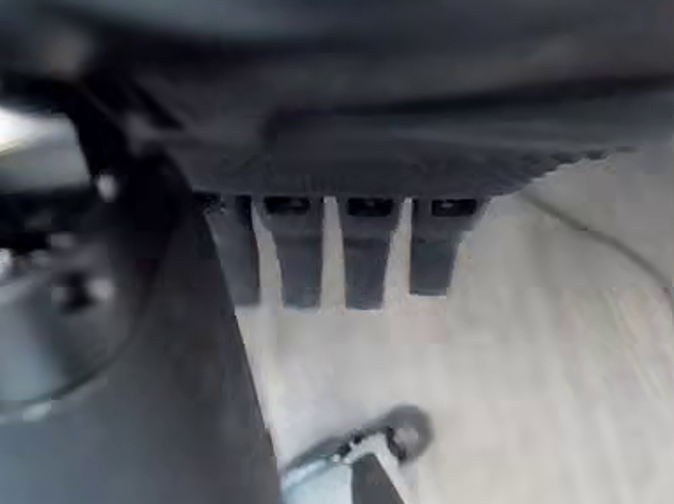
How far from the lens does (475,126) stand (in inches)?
2.47

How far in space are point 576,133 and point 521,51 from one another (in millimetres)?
18

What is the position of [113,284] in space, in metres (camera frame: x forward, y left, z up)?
(0.056, 0.024, -0.003)

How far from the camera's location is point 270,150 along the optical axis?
0.070 metres

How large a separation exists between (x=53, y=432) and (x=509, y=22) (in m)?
0.061

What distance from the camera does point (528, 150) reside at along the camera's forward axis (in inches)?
2.76

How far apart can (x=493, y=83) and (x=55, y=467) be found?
0.204 ft

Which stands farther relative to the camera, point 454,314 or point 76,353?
point 454,314

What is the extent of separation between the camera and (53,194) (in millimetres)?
56

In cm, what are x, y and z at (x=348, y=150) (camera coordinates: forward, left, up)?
(7.0, -0.1, 1.3)

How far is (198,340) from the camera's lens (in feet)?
0.222

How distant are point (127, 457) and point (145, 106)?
0.040 m

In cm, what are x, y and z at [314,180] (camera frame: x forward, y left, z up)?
(8.3, 0.3, 1.1)

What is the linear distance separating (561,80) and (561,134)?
10mm

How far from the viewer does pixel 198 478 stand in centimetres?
6.9

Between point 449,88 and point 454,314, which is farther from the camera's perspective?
point 454,314

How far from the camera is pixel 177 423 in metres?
0.065

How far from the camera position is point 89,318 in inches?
2.12

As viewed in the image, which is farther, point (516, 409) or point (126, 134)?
point (516, 409)

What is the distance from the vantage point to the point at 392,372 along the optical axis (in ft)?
2.228
